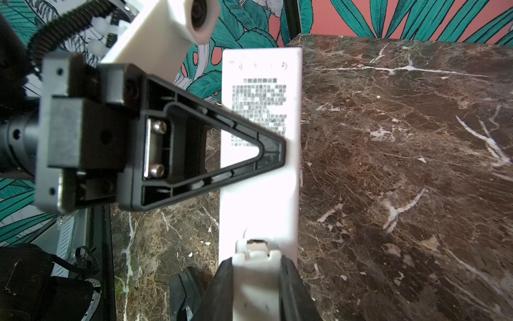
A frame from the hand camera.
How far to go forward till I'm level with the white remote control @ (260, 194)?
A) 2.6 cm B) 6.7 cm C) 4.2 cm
A
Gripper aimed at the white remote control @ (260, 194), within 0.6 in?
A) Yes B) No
B
